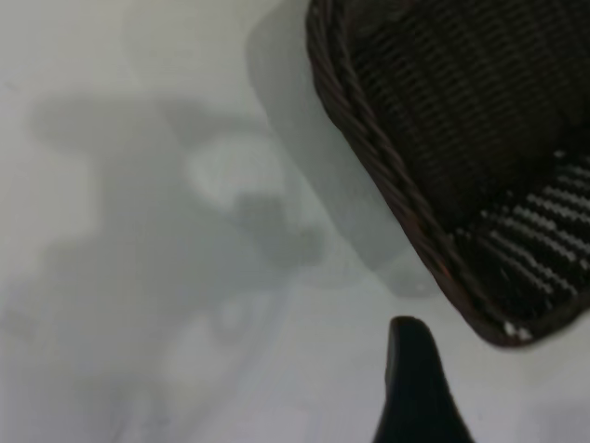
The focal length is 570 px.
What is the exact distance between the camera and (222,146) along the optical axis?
342 mm

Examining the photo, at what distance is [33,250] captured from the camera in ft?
1.051

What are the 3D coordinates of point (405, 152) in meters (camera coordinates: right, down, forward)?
(0.070, -0.044, 0.360)

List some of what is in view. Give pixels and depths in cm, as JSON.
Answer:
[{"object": "basket", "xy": [462, 165], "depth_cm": 36.7}]

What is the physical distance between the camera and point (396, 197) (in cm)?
26.9

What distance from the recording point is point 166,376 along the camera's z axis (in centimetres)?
34.1

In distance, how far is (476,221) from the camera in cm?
36.2

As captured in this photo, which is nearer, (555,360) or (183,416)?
(183,416)

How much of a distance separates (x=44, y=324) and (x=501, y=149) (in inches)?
11.71

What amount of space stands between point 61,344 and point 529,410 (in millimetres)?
314

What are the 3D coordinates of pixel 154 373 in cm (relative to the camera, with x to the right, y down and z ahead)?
(-8.3, 9.0, 33.9)

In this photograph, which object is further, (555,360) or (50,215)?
(555,360)

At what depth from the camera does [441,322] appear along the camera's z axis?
38.2 centimetres

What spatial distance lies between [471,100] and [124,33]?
214 mm

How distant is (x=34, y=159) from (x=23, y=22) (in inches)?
2.90

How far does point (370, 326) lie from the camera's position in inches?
14.56

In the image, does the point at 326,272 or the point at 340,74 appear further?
the point at 326,272

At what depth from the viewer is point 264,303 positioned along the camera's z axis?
35.3 centimetres
